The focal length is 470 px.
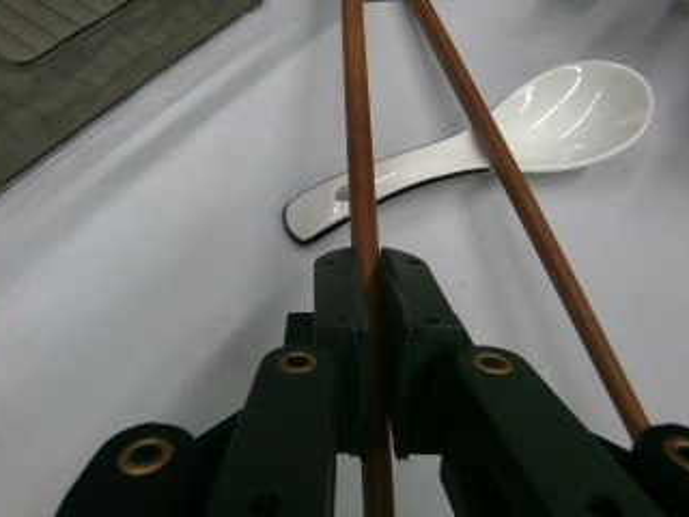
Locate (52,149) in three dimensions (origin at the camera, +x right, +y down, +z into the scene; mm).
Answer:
(-99, -37, 153)

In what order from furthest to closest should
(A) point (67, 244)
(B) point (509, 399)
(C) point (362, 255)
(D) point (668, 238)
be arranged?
(D) point (668, 238), (A) point (67, 244), (C) point (362, 255), (B) point (509, 399)

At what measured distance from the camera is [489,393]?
0.064 meters

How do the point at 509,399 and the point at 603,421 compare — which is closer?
the point at 509,399

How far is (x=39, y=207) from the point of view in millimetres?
145

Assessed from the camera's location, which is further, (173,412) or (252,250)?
(252,250)

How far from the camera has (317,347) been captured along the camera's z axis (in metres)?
0.073

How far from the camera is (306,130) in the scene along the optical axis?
17.2 cm

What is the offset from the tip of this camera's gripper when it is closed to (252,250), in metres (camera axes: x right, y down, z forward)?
(-0.034, -0.010, 0.032)

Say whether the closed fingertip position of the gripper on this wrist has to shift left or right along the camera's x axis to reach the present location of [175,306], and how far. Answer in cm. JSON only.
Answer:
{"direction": "left", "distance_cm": 5.5}

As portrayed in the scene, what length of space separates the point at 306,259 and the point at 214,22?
110 mm

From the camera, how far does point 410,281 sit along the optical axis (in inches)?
3.59

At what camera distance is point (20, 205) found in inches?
5.72

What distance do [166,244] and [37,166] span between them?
0.179ft

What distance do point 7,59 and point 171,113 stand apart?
6.8 cm

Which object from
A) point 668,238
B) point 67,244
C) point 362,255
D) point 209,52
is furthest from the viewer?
point 209,52

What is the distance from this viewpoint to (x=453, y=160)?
0.506 ft

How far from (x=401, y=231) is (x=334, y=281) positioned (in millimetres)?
68

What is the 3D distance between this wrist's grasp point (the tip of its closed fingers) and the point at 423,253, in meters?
0.044

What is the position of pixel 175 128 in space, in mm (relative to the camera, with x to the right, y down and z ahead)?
(-61, -47, 166)

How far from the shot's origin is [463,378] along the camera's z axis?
0.221 ft

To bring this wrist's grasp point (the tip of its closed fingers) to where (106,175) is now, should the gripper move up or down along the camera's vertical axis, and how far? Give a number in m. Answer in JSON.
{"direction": "up", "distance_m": 0.035}

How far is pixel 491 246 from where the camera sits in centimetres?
15.6

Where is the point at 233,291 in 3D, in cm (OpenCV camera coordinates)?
(-3.3, 1.0, 13.9)

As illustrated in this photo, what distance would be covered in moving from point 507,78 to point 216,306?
150mm

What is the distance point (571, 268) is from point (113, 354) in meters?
0.140

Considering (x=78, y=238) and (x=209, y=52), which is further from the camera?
(x=209, y=52)
